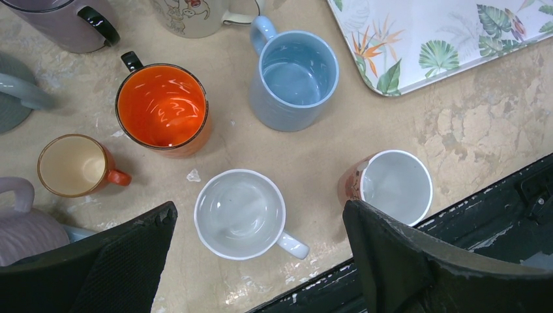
1. Could you estimate how far the looped handle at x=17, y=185 is from the gripper's fingertips in each direction? Please give signed x, y, z in centimeters, where the axes are x right, y down, z forward.
-24.7, 0.1, 12.1
